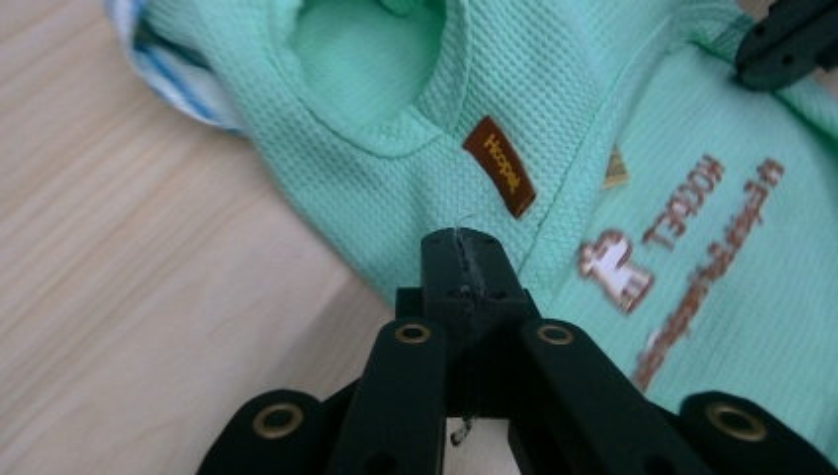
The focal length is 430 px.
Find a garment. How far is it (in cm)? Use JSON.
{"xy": [362, 82], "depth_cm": 14.5}
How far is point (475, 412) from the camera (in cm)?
7.9
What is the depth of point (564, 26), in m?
0.126
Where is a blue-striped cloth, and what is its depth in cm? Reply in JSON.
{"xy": [172, 70], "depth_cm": 13.3}
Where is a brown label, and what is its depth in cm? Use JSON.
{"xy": [487, 143], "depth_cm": 12.9}
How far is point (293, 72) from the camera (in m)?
0.128
